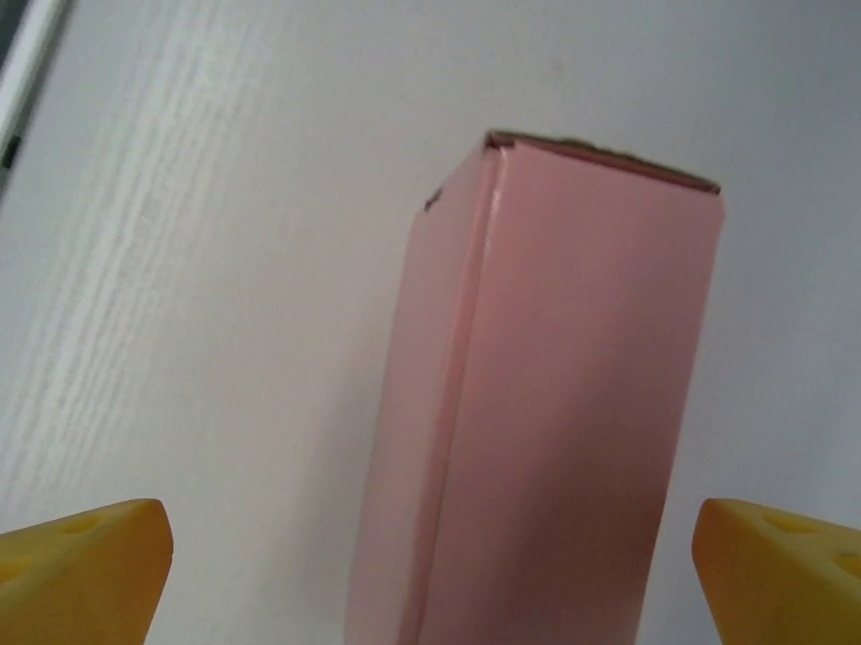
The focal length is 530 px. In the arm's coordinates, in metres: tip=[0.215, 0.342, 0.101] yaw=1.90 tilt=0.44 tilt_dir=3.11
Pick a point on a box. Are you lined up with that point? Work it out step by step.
Box: pixel (536, 523)
Going straight down, the gripper lands at: (438, 521)
Error right in the image ≈ 0.012 m
Error up in the image ≈ 0.005 m
Image right, in the arm's axes = (cos(yaw), sin(yaw)) = (cos(1.90), sin(1.90)) = (-0.323, 0.946)
Image up, in the arm's axes = (-sin(yaw), cos(yaw)) = (-0.946, -0.323)
Move = error right × image right + error up × image up = 0.012 × (-0.323, 0.946) + 0.005 × (-0.946, -0.323) = (-0.009, 0.010) m
Target = tip + move = (0.215, 0.342) + (-0.009, 0.010) = (0.206, 0.352) m
Length of the move = √((-0.009)² + 0.010²) = 0.013 m
Lined up (within 0.02 m)? 0.013 < 0.02, so yes
